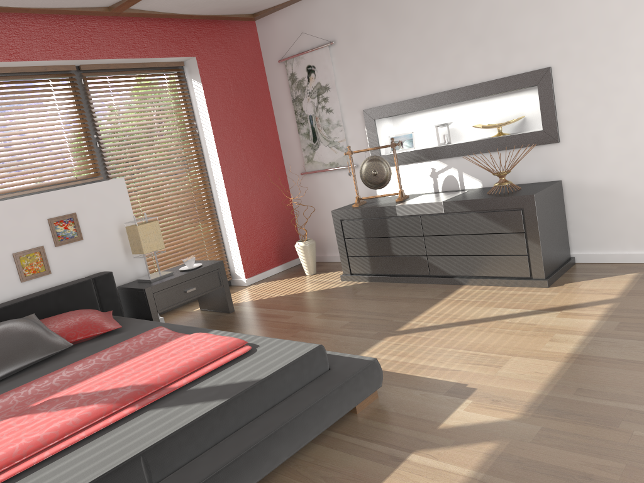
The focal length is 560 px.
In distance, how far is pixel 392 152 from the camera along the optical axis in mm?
4823

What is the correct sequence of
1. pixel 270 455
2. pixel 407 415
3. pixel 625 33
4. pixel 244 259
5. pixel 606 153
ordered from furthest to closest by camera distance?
1. pixel 244 259
2. pixel 606 153
3. pixel 625 33
4. pixel 407 415
5. pixel 270 455

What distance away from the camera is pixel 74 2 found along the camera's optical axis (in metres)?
3.62

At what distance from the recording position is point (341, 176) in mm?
5192

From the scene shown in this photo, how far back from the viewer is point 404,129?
16.1 ft

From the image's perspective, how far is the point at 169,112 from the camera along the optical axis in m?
4.86

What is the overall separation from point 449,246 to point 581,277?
88 cm

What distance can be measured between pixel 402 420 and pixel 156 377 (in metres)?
1.04

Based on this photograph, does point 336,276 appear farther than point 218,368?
Yes

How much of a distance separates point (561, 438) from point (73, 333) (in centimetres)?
260

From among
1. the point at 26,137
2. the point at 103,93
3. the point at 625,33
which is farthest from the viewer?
the point at 103,93

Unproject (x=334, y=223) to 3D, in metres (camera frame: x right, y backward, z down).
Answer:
(0.10, -4.64, -0.15)

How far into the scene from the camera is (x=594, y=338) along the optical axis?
2.72 metres

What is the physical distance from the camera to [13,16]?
12.4 ft

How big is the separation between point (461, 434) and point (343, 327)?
1.51 metres

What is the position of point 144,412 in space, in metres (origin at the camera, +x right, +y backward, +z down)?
(-0.67, -2.12, 0.65)

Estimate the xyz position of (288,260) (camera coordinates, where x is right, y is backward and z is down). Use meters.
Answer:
(-0.33, -5.65, 0.19)

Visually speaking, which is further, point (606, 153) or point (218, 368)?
point (606, 153)

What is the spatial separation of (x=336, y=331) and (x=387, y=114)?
2047 millimetres

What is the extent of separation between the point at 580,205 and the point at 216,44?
335cm

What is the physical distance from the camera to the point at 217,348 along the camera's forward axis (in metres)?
2.55

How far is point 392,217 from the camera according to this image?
4.26 meters

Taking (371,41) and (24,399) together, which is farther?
(371,41)
